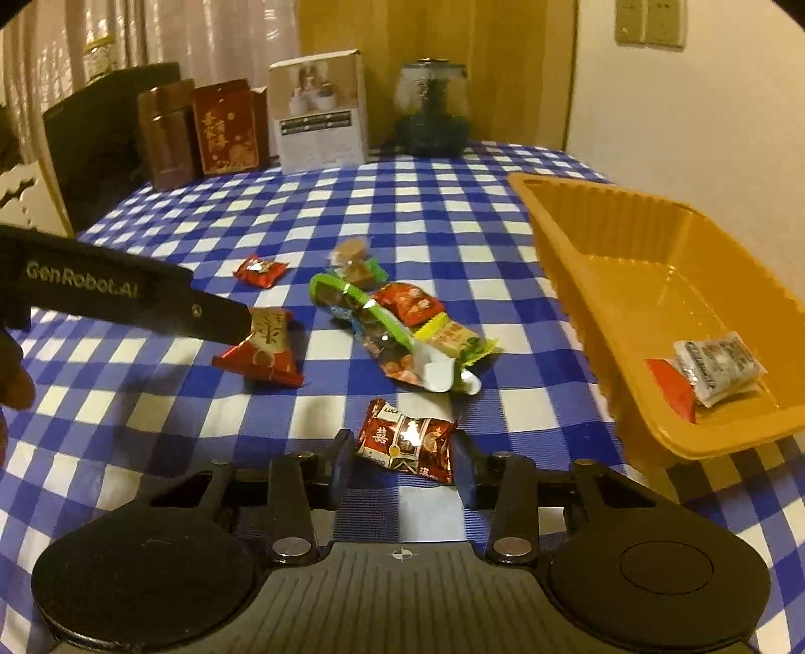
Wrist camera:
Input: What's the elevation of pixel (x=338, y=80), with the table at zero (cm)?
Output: Its height is 14.3 cm.
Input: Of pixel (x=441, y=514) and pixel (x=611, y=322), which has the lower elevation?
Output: It's pixel (x=441, y=514).
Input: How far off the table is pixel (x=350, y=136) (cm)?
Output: Its height is 5.0 cm.
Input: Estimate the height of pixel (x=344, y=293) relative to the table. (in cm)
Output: It's 3.4 cm up.
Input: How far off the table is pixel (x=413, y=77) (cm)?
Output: It's 14.0 cm up.
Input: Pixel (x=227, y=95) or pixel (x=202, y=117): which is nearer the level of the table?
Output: It's pixel (x=202, y=117).
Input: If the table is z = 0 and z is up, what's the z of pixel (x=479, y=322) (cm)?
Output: It's 0.0 cm up.
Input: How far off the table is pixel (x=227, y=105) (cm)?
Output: Its height is 13.1 cm.
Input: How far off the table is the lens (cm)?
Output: It's 15.6 cm up.
